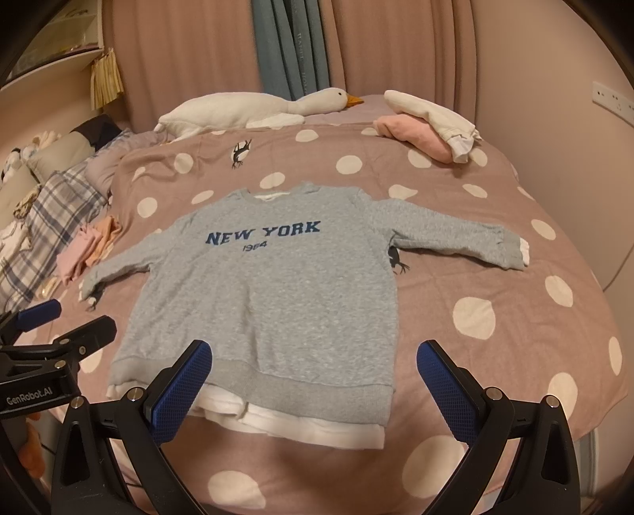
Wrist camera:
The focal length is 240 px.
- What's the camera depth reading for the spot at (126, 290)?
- 0.555 m
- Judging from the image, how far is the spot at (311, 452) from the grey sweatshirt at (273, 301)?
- 0.290 m
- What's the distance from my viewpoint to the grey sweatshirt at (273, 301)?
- 0.473 m
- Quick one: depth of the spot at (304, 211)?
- 0.659 m
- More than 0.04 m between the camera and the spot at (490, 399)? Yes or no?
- Yes
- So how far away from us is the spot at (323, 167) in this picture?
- 0.820 m
